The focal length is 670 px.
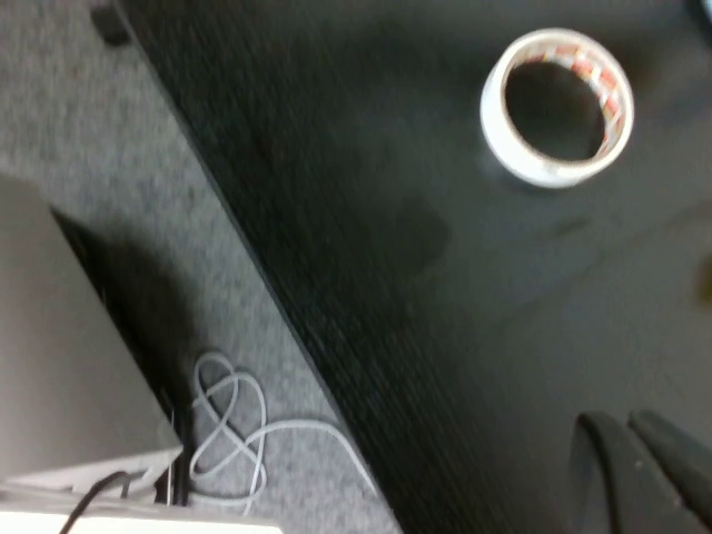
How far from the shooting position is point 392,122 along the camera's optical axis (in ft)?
1.397

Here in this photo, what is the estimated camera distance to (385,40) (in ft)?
1.428

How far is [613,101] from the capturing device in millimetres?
452

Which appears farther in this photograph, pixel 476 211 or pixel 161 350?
pixel 161 350

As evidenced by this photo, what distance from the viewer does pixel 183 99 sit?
0.399m

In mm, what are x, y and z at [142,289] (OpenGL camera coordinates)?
(-324, -22, -1066)

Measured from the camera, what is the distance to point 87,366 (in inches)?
29.64

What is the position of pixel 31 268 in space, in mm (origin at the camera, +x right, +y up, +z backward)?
(-360, 8, -772)

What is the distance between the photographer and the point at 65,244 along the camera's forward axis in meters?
0.925

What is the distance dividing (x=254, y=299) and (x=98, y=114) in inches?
15.76

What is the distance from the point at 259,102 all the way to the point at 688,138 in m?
0.298

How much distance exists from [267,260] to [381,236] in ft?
0.234

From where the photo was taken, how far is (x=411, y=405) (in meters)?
0.392

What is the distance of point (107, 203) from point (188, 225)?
0.438ft

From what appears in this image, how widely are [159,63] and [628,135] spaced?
296mm

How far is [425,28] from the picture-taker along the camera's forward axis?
0.443m

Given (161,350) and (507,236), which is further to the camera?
(161,350)

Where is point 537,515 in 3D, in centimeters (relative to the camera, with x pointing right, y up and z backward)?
(11.1, -14.0, -39.6)

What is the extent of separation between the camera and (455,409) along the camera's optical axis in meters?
0.397

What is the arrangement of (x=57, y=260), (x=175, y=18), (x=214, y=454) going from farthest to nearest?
1. (x=214, y=454)
2. (x=57, y=260)
3. (x=175, y=18)

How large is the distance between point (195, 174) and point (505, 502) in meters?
0.846

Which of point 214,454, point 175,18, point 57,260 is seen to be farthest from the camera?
point 214,454
